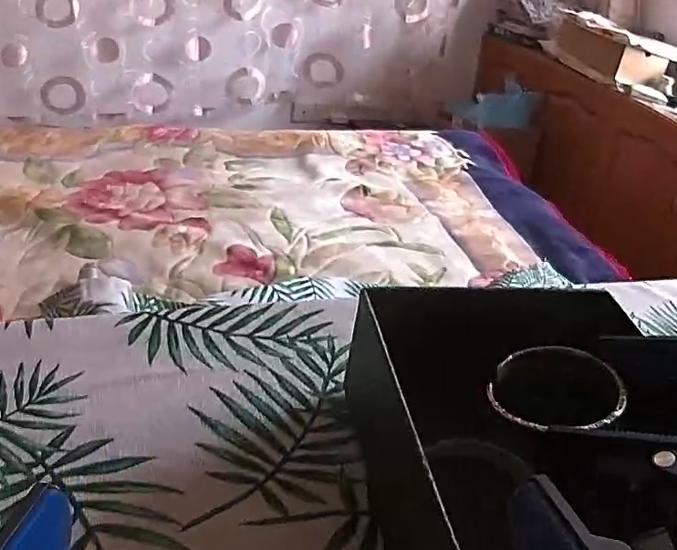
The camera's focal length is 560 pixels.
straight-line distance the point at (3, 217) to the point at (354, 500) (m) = 0.901
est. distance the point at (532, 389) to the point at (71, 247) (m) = 0.776
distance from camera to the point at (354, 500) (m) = 0.204
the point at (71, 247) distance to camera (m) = 0.809
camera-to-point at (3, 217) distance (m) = 0.855
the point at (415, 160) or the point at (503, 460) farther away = point at (415, 160)
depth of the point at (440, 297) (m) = 0.228
